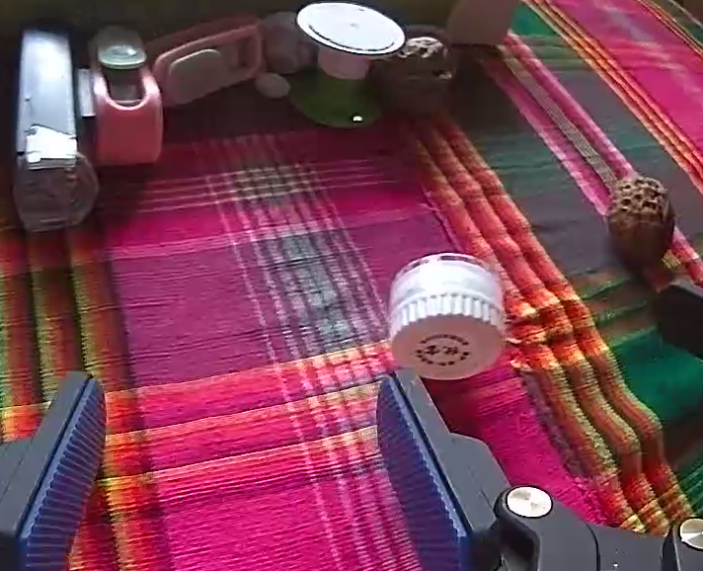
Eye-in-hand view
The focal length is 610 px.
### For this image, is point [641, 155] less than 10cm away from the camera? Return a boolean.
False

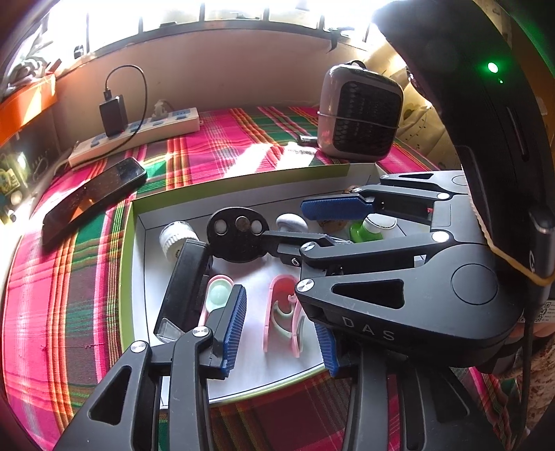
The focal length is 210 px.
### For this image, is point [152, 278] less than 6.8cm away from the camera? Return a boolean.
False

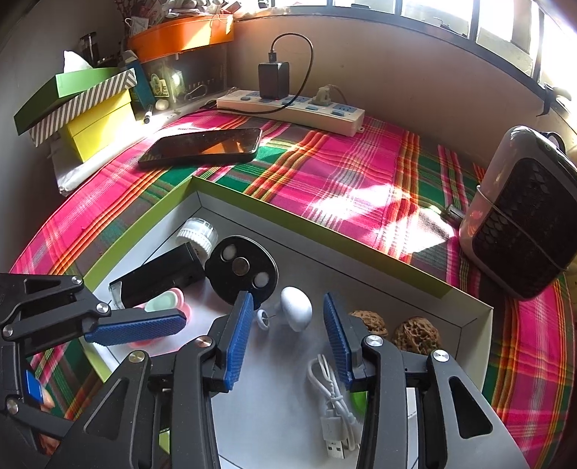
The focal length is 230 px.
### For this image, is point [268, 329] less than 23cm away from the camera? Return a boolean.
True

